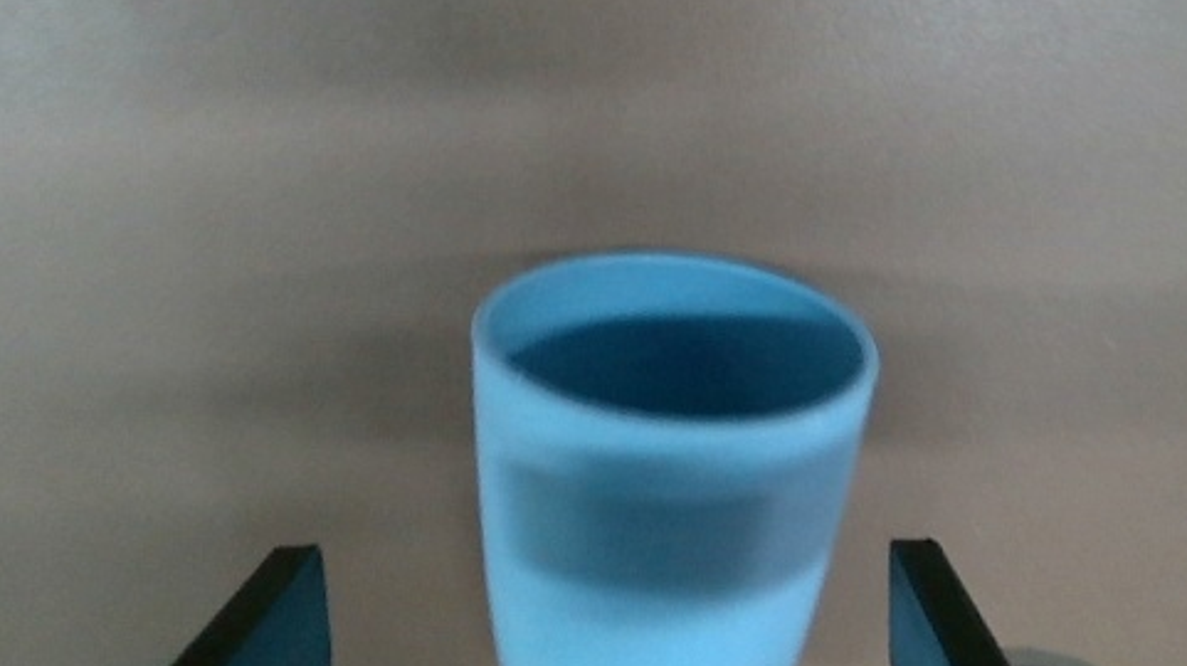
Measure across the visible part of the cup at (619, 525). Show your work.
Physical size ≈ 6.7 cm
Endpoints: (482, 525), (837, 525)
Size in pixels = 837 − 482 = 355 px
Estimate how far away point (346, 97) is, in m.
0.22
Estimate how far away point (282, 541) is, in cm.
24.4
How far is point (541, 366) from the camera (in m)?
0.21
